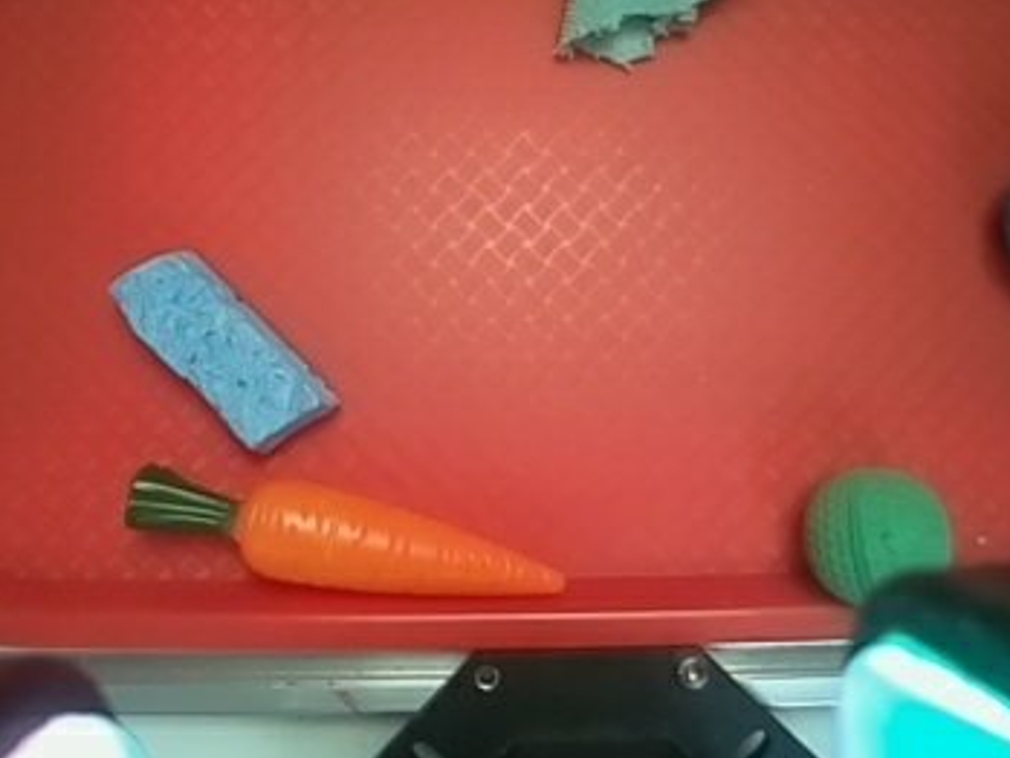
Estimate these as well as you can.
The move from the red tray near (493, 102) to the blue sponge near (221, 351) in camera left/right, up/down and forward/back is 8.4 centimeters left, 8.5 centimeters down and 2.5 centimeters back.
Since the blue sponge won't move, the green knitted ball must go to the left in the image to meet it.
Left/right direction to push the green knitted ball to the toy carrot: left.
